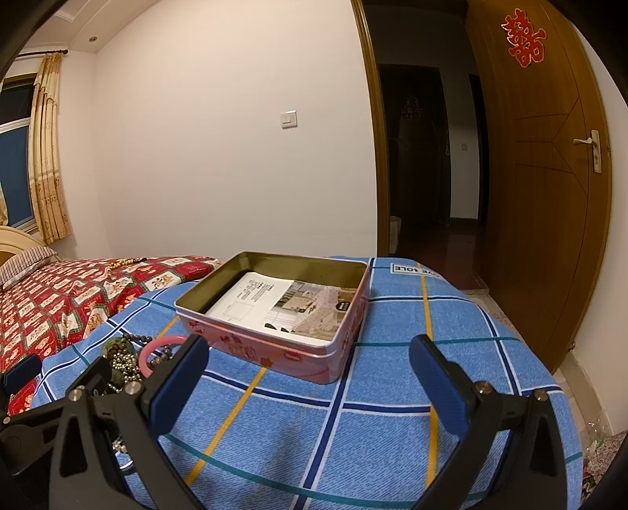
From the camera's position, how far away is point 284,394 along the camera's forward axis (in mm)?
189

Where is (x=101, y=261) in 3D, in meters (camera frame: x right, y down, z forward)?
(-0.863, -0.029, 0.738)

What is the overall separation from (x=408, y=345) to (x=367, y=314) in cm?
6.9

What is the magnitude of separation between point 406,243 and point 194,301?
2307 millimetres

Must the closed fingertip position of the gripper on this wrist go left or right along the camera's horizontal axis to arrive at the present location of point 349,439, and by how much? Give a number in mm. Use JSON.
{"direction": "right", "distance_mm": 29}

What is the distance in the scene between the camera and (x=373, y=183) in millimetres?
1196

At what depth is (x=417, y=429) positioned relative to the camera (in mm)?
135

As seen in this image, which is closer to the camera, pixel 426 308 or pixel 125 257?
pixel 426 308

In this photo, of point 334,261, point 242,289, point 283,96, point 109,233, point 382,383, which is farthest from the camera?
point 109,233

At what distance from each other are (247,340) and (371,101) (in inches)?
50.25

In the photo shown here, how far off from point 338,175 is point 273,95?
593 millimetres

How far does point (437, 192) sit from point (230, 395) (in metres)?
3.021

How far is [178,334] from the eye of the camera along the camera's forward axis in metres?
0.270

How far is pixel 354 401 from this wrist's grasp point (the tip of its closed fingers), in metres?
0.092

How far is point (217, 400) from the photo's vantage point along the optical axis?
0.182 metres

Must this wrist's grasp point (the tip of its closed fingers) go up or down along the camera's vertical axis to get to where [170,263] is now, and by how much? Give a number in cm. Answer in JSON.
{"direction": "up", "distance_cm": 4.8}

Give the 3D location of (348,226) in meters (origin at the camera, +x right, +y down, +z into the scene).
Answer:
(0.232, -0.233, 1.327)

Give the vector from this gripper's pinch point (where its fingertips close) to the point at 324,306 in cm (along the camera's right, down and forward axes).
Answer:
(2.0, 1.1, 17.0)

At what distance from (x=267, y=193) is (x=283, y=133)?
1.190ft

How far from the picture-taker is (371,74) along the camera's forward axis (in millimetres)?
919

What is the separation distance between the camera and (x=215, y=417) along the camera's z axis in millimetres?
164

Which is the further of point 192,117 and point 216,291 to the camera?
point 192,117

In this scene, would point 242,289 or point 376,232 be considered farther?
point 376,232

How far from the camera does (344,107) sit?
3.417 ft

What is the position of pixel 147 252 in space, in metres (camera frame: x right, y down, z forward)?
(-1.342, -0.134, 1.701)

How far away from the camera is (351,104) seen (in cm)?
102.9

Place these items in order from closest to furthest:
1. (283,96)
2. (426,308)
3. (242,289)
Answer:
1. (426,308)
2. (242,289)
3. (283,96)
